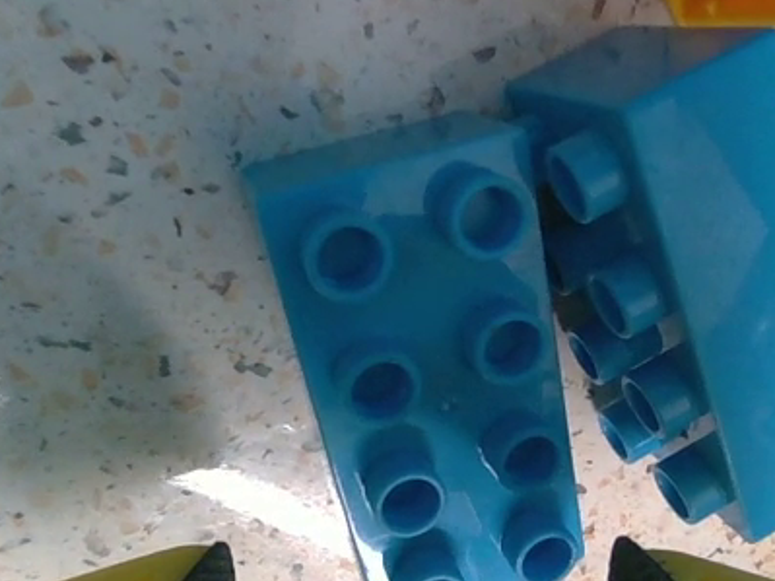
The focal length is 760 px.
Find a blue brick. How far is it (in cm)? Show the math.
Pixel: (403, 232)
Opposite edges: (313, 405), (553, 339)
Size in pixels = √((553 - 313)² + (405 - 339)²) = 249 px
Actual size ≈ 3.0 cm
Depth = focal length × actual size / size in pixels = 760 × 3.0 / 249 = 9.2 cm
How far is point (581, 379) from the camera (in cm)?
12.2
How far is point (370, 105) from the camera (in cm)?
9.8
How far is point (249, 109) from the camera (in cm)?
9.4
